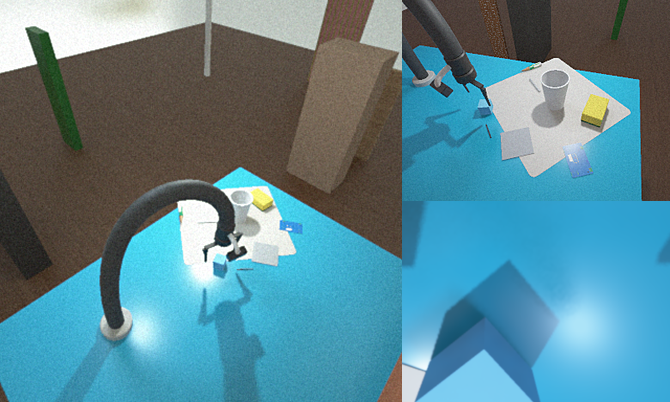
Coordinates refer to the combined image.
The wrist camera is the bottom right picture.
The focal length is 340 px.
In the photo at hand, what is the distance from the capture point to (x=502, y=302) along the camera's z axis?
162 mm

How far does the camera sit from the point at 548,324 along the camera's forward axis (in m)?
0.168

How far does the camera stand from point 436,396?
0.425 feet

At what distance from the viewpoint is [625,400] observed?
186mm

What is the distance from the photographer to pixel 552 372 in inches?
6.92

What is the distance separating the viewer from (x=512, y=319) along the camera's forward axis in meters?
0.165

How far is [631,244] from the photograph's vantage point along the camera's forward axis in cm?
16.2

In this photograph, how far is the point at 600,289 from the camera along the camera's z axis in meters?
0.166
